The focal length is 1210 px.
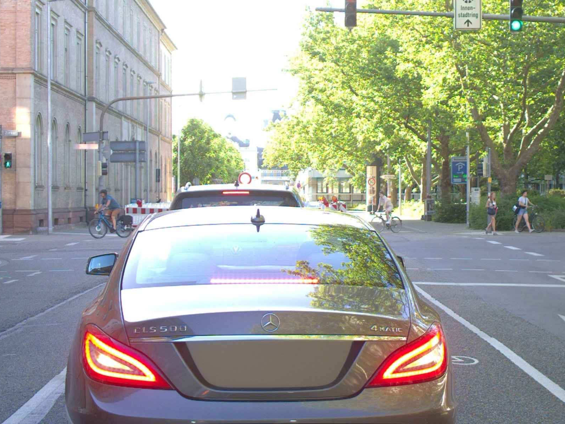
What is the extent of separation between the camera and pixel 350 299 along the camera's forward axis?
527 centimetres

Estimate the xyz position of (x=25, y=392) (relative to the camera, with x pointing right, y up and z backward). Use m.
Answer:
(-2.02, -1.41, -9.56)

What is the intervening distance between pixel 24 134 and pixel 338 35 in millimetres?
29522

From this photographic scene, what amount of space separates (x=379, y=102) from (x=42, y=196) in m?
29.6

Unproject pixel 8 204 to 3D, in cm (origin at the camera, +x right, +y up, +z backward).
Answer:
(-1006, 27, -4447)

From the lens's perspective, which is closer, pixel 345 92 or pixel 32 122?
pixel 32 122

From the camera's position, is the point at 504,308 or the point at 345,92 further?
the point at 345,92

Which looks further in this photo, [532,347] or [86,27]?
[86,27]

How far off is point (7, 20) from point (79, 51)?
846 cm

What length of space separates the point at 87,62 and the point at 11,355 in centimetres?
4346

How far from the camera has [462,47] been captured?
4729 cm

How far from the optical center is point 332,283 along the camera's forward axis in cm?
553

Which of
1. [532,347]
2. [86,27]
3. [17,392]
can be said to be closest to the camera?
[17,392]

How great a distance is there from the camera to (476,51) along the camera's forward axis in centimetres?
5483

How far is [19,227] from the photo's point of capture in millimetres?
44367

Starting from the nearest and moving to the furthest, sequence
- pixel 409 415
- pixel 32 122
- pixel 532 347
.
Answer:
pixel 409 415
pixel 532 347
pixel 32 122

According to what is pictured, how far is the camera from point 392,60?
66025mm

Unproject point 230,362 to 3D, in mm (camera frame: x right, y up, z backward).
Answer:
(-221, -629, -5093)

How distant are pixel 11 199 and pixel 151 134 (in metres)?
32.0

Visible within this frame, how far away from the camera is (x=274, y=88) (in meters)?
47.8

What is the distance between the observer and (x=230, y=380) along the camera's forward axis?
508 centimetres

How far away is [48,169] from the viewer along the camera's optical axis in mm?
46721

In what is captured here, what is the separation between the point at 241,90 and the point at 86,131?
31.0ft
